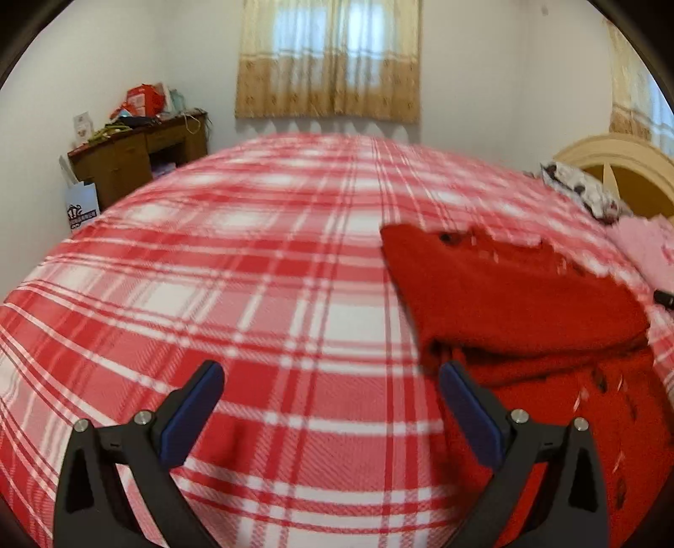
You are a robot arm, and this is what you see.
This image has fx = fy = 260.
The camera depth at the small red knitted sweater located at x=518, y=304 is 18.7 cm.
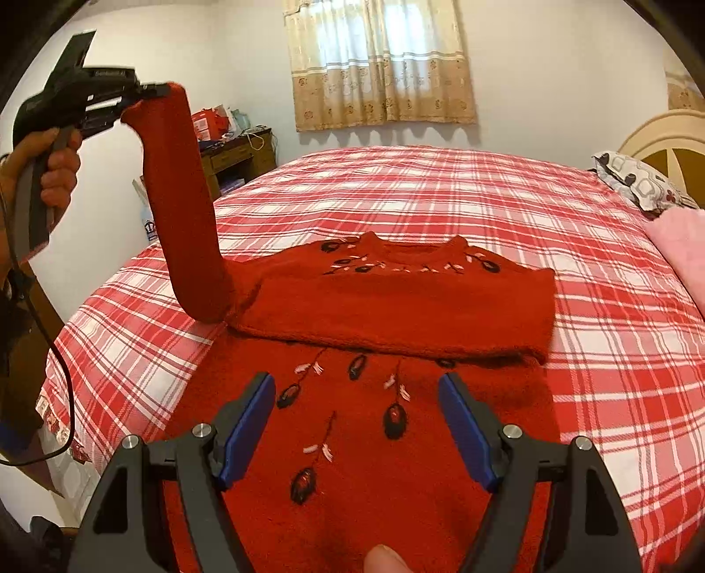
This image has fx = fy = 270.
The camera depth at the red sweater located at x=397, y=309 is 28.2 cm.
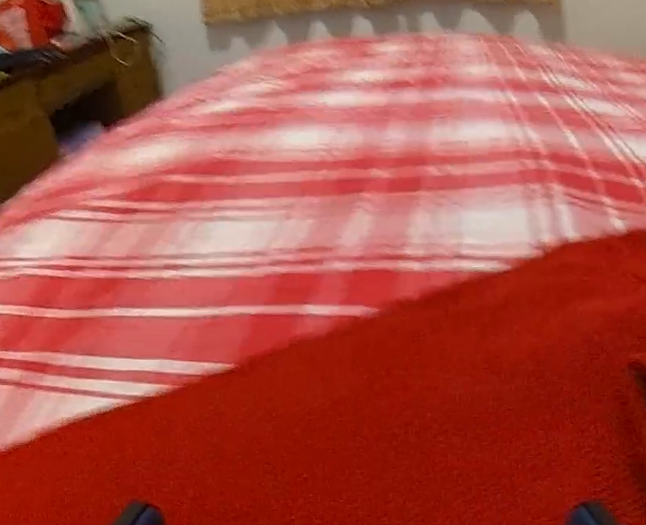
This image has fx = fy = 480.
The camera depth at the point at x=216, y=505 is 13.8 cm.
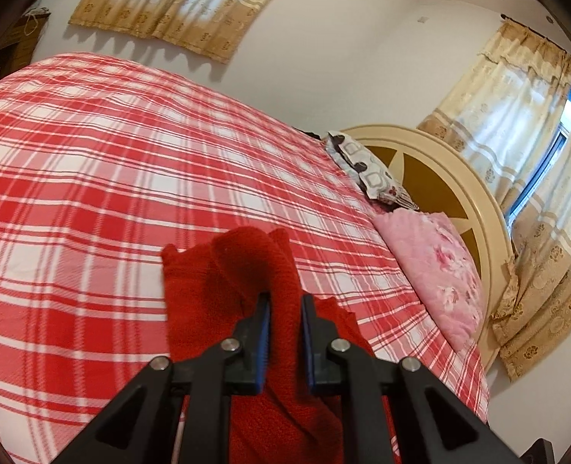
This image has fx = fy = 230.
The camera depth at the point at x=283, y=336 is 9.2 cm.
